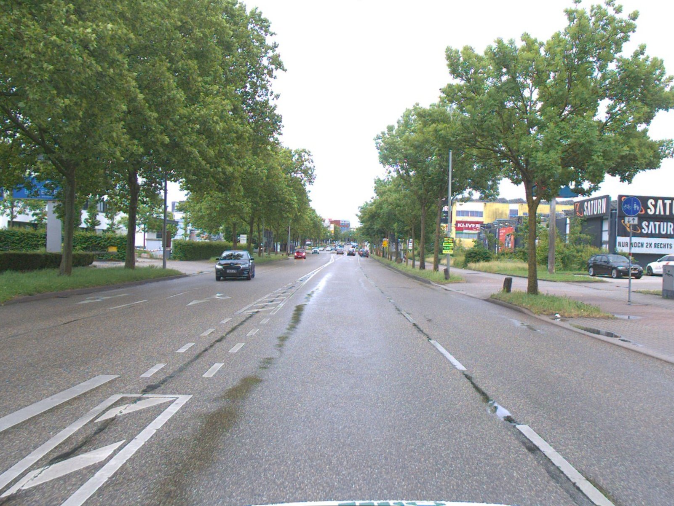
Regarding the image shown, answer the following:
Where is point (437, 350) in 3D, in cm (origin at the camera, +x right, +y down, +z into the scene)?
(159, 148, 1079)

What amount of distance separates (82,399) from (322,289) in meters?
19.2

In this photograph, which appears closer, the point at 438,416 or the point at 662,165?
the point at 438,416

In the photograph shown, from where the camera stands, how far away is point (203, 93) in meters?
27.5

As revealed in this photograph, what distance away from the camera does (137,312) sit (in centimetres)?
1646

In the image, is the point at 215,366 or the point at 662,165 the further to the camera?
the point at 662,165

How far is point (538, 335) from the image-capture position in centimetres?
1301

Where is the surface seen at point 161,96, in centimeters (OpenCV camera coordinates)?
(-615, -523, 2399)

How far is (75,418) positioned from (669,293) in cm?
2173

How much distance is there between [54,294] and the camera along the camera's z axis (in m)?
21.8

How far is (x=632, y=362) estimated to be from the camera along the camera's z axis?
9.81 metres

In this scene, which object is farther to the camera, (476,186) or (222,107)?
(476,186)

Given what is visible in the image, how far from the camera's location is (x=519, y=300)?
65.3 ft

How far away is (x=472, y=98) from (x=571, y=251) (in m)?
35.5

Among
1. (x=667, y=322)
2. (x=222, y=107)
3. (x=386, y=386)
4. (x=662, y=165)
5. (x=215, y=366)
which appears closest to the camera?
(x=386, y=386)

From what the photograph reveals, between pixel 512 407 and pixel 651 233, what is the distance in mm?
55702

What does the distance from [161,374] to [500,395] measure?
4040 millimetres

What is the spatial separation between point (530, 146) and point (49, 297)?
15196 millimetres

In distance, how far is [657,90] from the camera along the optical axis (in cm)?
1868

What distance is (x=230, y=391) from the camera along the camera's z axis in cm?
743

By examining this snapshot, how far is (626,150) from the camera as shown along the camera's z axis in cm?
1683

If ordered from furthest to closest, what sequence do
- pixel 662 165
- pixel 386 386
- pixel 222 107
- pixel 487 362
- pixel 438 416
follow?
pixel 222 107
pixel 662 165
pixel 487 362
pixel 386 386
pixel 438 416

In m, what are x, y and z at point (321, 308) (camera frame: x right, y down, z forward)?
(-0.41, 1.39, 18.02)
